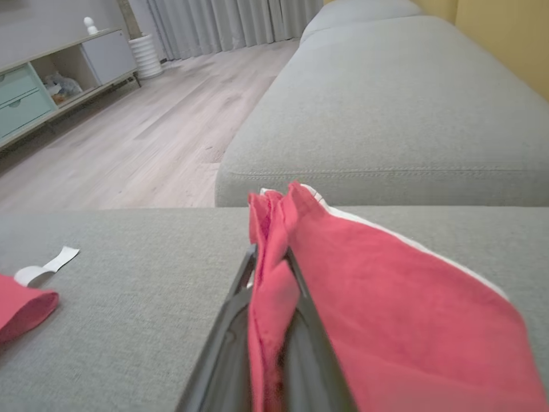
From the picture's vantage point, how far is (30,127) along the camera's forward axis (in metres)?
1.741

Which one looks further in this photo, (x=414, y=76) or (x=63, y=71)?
(x=63, y=71)

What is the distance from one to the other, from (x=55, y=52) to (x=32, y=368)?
9.194 ft

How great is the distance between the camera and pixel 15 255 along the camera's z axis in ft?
1.053

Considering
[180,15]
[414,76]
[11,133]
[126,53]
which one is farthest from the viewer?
[180,15]

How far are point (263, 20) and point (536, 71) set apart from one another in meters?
3.142

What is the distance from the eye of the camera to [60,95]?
2.111 meters

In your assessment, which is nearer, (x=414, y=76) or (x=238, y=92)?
(x=414, y=76)

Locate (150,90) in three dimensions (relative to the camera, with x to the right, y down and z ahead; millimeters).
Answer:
(-1096, -1017, 2530)

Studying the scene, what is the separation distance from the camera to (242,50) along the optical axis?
3138 millimetres

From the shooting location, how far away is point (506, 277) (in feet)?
0.630

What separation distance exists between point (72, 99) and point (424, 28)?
2.332 metres

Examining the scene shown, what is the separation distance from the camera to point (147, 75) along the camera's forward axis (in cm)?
290.1

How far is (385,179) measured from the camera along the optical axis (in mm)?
401

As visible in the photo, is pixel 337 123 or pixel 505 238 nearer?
pixel 505 238

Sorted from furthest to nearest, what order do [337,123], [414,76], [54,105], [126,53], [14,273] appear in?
[126,53] → [54,105] → [414,76] → [337,123] → [14,273]

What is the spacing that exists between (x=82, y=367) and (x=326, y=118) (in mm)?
460

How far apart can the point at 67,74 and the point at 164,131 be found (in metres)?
1.341

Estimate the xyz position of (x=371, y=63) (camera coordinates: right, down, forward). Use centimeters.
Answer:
(21.3, -31.3, 64.9)

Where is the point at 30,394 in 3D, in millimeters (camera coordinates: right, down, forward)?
(-168, 129, 171)

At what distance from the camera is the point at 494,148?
0.376 m

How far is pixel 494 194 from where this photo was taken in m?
0.369

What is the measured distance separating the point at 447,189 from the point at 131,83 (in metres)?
3.271
